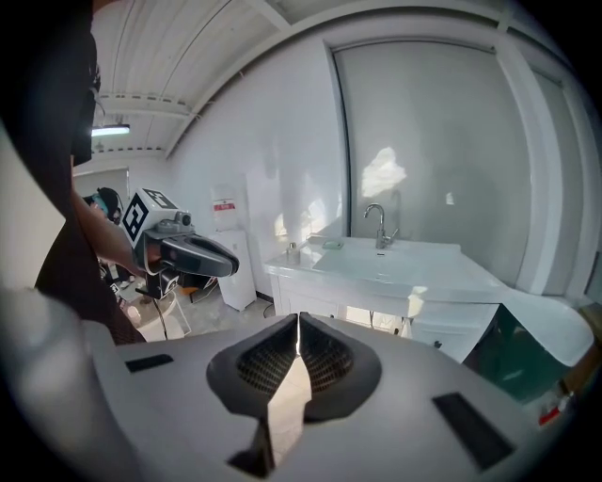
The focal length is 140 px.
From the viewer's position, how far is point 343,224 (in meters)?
0.961

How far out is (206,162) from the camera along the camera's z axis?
160.3 cm

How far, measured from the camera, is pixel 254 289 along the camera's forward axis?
5.111 feet

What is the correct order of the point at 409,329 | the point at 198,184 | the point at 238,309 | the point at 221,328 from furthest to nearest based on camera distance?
the point at 198,184 → the point at 238,309 → the point at 221,328 → the point at 409,329

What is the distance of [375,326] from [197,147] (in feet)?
10.455

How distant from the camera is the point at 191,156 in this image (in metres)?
1.835

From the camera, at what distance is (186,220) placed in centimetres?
18.7

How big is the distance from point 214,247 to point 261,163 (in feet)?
3.947

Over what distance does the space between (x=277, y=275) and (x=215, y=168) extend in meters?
1.689

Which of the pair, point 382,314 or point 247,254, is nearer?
point 382,314

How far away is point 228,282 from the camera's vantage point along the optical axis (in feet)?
4.397

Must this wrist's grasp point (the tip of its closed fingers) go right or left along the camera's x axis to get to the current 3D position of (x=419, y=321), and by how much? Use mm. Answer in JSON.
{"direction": "right", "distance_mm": 432}

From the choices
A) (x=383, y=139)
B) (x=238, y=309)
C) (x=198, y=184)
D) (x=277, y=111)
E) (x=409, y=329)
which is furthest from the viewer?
(x=198, y=184)

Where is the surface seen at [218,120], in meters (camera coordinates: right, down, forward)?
(-1.049, -1.563, 1.329)

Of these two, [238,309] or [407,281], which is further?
[238,309]

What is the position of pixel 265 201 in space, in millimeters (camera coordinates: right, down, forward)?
(-312, -359, 1216)

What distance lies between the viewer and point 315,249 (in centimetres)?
89.2

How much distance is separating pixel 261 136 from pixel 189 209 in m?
2.021

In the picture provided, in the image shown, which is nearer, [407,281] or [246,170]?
[407,281]

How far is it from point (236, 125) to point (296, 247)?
1537 mm

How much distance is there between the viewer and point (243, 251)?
4.599 ft

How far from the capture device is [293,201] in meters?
1.077

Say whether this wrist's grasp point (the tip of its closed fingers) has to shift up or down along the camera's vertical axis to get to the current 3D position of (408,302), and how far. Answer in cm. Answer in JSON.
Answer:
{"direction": "down", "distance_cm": 15.3}

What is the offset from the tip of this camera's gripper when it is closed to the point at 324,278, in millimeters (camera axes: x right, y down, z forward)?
(96, 79, 404)

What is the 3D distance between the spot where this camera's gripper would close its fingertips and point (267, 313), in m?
1.481

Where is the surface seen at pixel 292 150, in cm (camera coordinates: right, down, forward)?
(-6.7, -70.5, 97.5)

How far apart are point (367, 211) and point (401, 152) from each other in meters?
0.546
